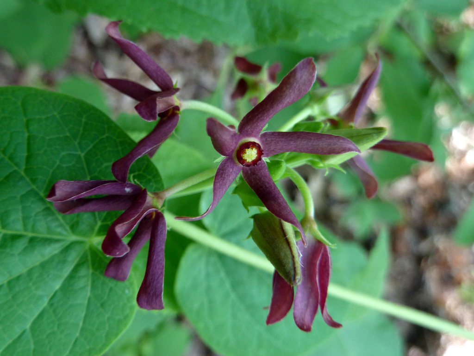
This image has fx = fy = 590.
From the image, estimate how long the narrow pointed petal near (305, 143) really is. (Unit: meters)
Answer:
approx. 0.012 meters
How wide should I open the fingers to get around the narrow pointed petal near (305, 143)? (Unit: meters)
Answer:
approx. 0.003 meters
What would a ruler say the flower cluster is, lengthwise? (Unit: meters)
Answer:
approx. 0.049 meters
